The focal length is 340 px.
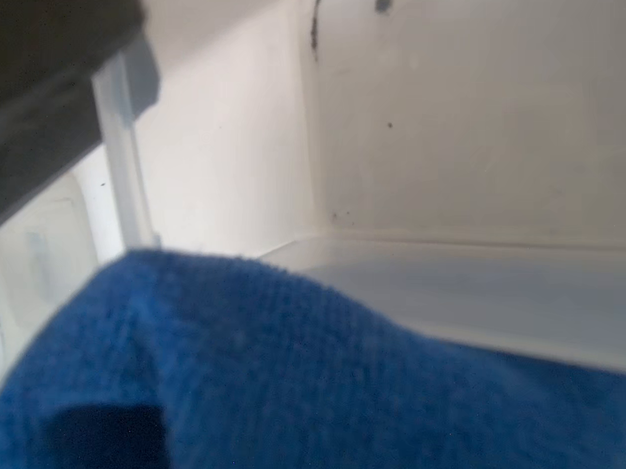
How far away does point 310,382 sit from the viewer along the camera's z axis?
0.061 m

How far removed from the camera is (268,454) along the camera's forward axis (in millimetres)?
57

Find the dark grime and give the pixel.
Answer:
[316, 31]

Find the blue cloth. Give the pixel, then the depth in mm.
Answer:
(298,388), 60 mm

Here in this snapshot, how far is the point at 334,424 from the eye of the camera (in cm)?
6.0

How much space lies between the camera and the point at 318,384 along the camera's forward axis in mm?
61
